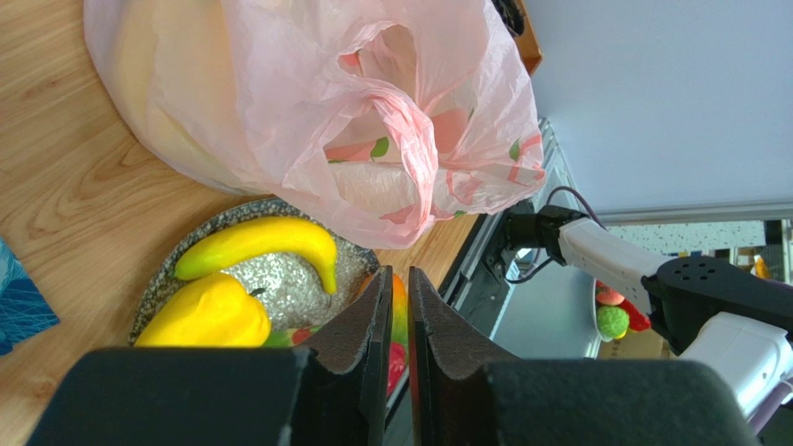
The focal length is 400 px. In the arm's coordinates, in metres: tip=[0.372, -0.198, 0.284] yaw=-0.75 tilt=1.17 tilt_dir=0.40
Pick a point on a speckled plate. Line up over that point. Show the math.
Speckled plate: at (280, 279)
Spot straight below the gripper: (192, 274)
Error right in the image: about 0.092 m
Error up in the image: about -0.003 m
Image right, in the arm's axes = (cos(yaw), sin(yaw)) = (cos(-0.75), sin(-0.75)) = (0.732, -0.682)
Image up, in the arm's axes = (-sin(yaw), cos(yaw)) = (0.682, 0.732)
Move = error right * image right + error up * image up = 0.092 * (0.732, -0.682) + (-0.003) * (0.682, 0.732) = (0.065, -0.065) m
New position = tip + move = (0.372, -0.198) + (0.065, -0.065) = (0.437, -0.263) m
Length of the move = sqrt(0.065^2 + (-0.065)^2) = 0.092 m
Lined up before moving (within 0.02 m)? 0.092 >= 0.02, so no
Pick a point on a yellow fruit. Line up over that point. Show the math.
Yellow fruit: at (209, 316)
Spot straight below the gripper: (192, 274)
Error right in the image: about 0.003 m
Error up in the image: about -0.029 m
Image right, in the arm's axes = (cos(yaw), sin(yaw)) = (cos(-0.75), sin(-0.75)) = (0.732, -0.682)
Image up, in the arm's axes = (-sin(yaw), cos(yaw)) = (0.682, 0.732)
Move = error right * image right + error up * image up = 0.003 * (0.732, -0.682) + (-0.029) * (0.682, 0.732) = (-0.018, -0.023) m
New position = tip + move = (0.372, -0.198) + (-0.018, -0.023) = (0.354, -0.221) m
Length of the move = sqrt((-0.018)^2 + (-0.023)^2) = 0.029 m
Lined up before moving (within 0.02 m)? 0.029 >= 0.02, so no
